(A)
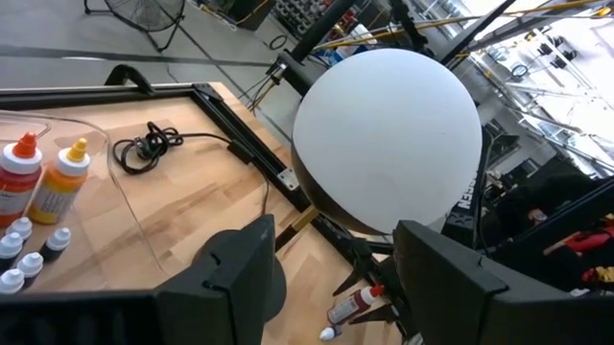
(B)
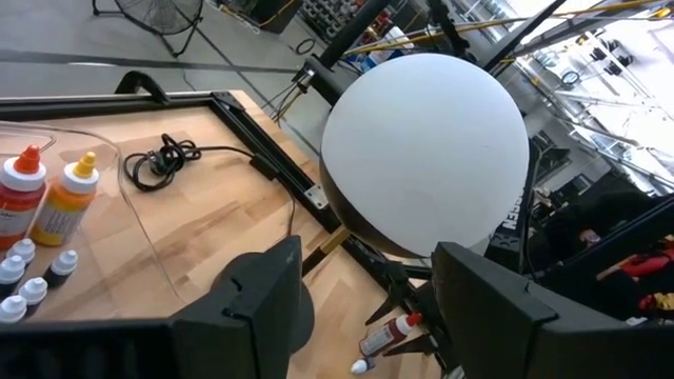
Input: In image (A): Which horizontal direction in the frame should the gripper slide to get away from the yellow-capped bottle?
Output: right
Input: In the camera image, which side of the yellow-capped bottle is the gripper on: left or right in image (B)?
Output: right
